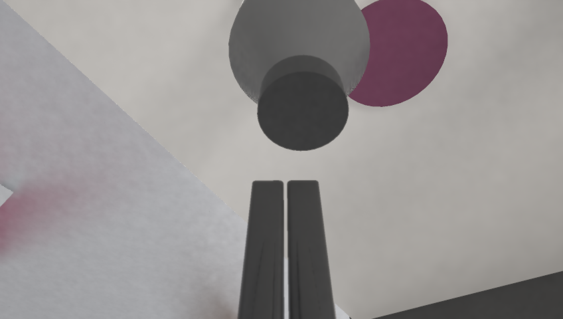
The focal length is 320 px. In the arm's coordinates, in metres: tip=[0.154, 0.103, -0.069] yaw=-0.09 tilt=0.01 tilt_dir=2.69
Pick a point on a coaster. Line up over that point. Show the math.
Coaster: pixel (400, 51)
Where the gripper would land: (285, 136)
Gap right in the image ~ 0.091 m
Gap up in the image ~ -0.030 m (measured parallel to the ground, though from here the point appears above the landing spot)
Image right, in the arm's axes = (cos(yaw), sin(yaw)) = (cos(-0.09), sin(-0.09)) = (0.996, -0.090)
Image up, in the arm's axes = (-sin(yaw), cos(yaw)) = (0.090, 0.996)
Move = gap right * image right + gap up * image up = 0.091 * (0.996, -0.090) + (-0.030) * (0.090, 0.996) = (0.088, -0.038) m
Goal = tip + move = (0.154, 0.103) + (0.088, -0.038) = (0.242, 0.065) m
Length of the move = sqrt(0.088**2 + (-0.038)**2) = 0.096 m
Lined up to begin with (within 0.02 m)? 0.096 >= 0.02, so no
